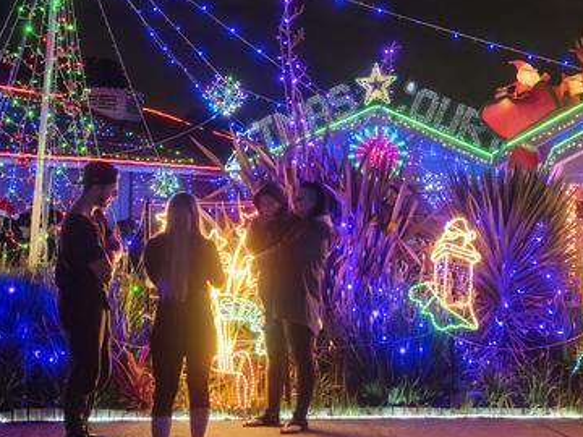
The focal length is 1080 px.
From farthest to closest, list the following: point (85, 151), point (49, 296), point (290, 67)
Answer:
point (85, 151) → point (290, 67) → point (49, 296)

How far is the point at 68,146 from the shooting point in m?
23.3

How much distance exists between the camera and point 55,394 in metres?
8.46

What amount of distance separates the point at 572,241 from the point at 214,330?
465 centimetres

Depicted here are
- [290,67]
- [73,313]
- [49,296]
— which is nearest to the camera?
[73,313]

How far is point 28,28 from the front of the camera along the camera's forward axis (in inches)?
499

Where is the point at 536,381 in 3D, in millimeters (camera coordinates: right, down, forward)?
(2018, 1336, 8957)

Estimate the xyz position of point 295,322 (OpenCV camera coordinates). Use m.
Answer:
(0.03, 0.73, 7.61)

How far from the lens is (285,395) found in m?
8.80

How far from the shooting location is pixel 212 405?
343 inches

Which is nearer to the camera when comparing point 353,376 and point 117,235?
point 117,235

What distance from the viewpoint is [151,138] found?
89.6ft

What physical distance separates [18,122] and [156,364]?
59.3ft

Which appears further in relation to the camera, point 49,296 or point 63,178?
point 63,178

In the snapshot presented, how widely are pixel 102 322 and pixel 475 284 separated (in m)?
4.04

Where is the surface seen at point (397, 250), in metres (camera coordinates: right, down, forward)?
(0.96, 0.29, 9.85)

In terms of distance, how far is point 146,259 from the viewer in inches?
257

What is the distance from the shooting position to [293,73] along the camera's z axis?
34.9 ft

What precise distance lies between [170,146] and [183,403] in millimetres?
19353

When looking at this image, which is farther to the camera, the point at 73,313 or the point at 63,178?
the point at 63,178

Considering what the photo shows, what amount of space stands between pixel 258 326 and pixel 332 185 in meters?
1.55

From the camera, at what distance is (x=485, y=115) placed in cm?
2591

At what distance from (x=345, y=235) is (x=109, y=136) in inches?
696
